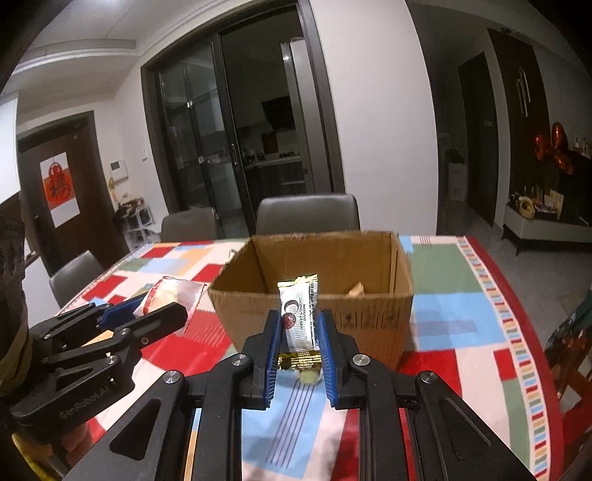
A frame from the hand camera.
camera proximity the open cardboard box @ column 374, row 315 vs the small wrapped candy @ column 309, row 376 ... The open cardboard box
pixel column 135, row 345 depth (from camera) ... 0.09 metres
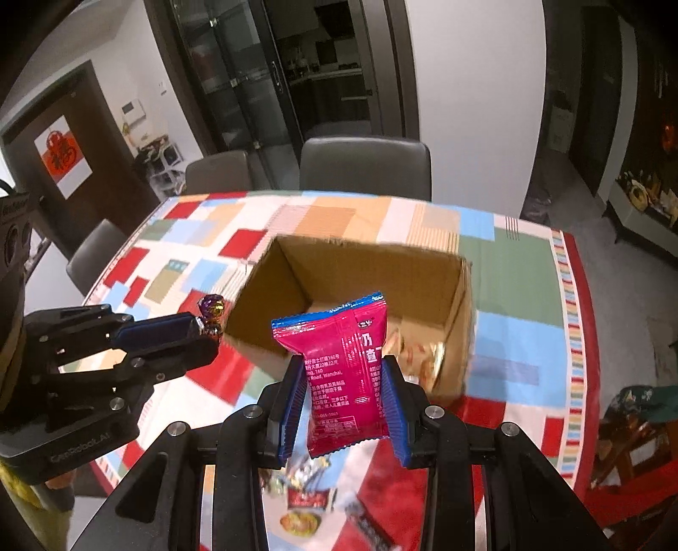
camera proximity the pink packet @ column 339, row 369 vs pixel column 408, row 183 ... The pink packet @ column 339, row 369
pixel column 319, row 77 depth (from camera) ... 2.41 metres
